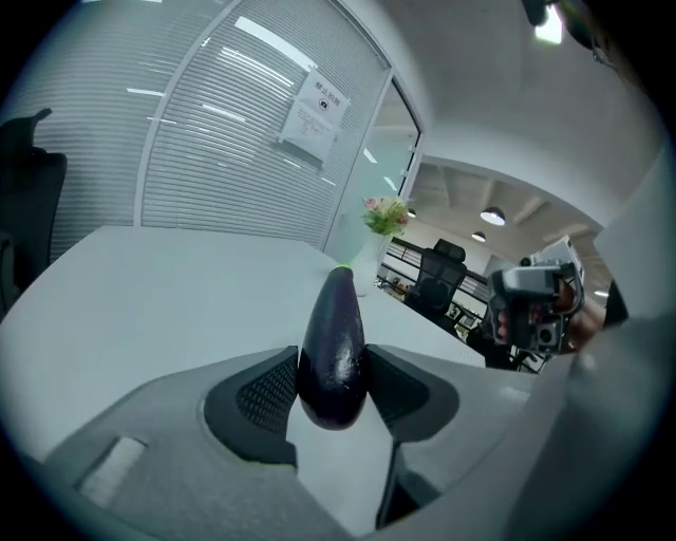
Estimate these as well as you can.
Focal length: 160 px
**Give me the depth of the surface at (288, 141).**
Depth: 0.7 m.

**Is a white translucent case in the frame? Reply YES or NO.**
NO

